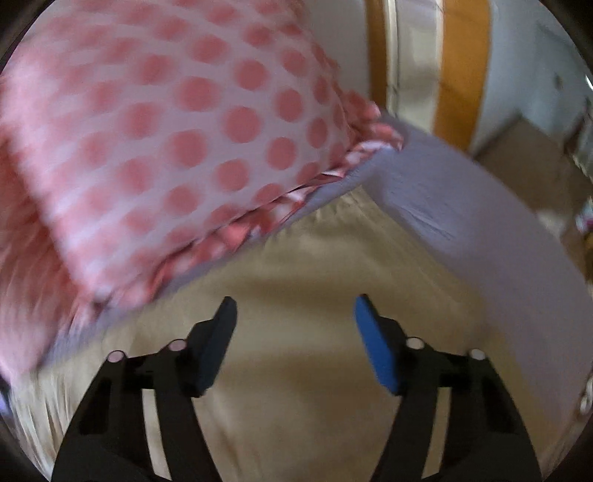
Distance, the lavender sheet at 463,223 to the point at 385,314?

0.137 m.

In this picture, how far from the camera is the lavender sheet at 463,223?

0.194 m.

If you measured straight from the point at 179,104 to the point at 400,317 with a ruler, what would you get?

0.243 m.

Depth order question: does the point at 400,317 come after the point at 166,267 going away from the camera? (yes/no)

No.

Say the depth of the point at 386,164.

0.260 m.

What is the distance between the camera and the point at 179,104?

0.142 m.

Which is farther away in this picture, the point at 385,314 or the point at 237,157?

The point at 237,157.

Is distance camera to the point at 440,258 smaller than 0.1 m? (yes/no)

No.

